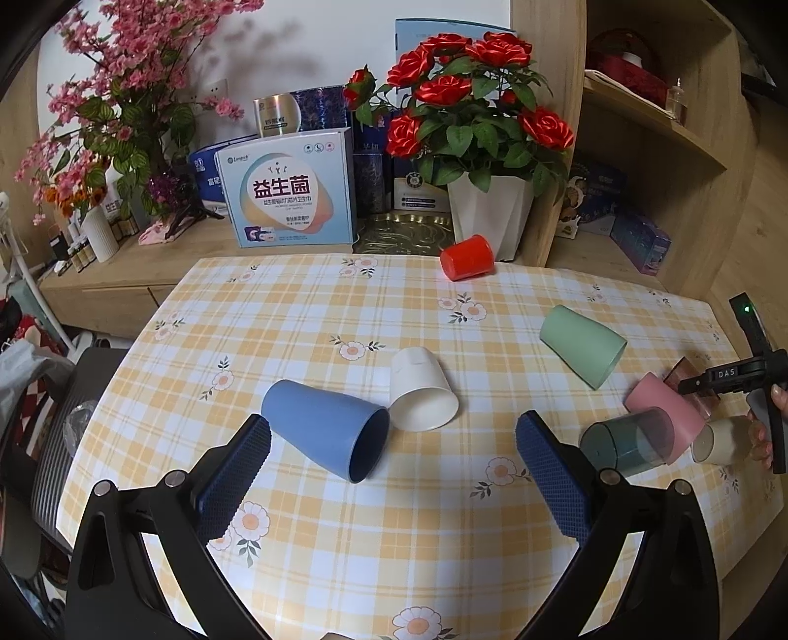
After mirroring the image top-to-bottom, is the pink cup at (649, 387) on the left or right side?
right
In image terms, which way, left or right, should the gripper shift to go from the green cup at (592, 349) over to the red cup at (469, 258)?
left
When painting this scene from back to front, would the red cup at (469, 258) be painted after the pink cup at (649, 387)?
no
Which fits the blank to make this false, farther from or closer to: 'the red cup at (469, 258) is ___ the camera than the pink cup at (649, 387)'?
closer to
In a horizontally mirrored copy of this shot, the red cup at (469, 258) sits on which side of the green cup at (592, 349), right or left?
right
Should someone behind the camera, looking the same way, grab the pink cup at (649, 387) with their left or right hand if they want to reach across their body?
left
